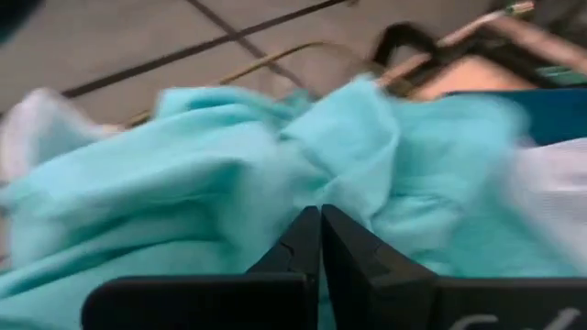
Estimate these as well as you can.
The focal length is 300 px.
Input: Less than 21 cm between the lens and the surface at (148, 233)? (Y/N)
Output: Y
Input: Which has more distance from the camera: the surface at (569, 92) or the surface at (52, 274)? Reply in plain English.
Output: The surface at (569, 92) is further away.
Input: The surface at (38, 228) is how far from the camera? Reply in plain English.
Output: Depth: 10.1 cm.
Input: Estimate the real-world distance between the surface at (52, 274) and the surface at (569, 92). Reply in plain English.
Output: Roughly 46.5 cm in a straight line.
